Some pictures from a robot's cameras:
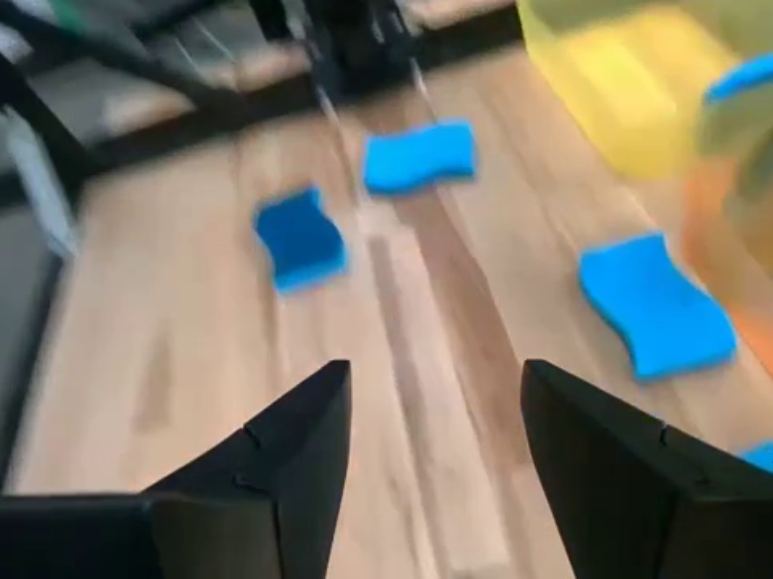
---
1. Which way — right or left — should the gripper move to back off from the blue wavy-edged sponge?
left
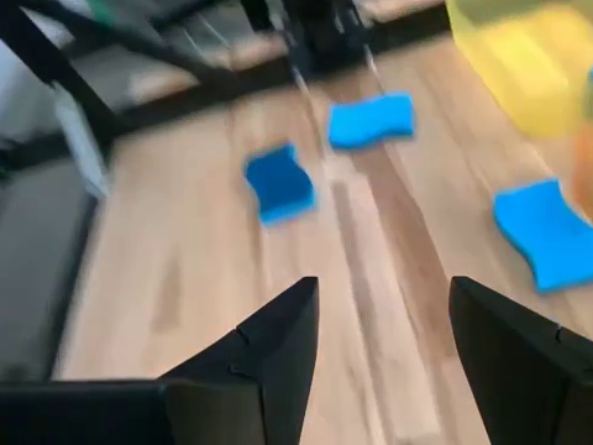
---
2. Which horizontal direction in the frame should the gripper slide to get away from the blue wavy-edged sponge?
left
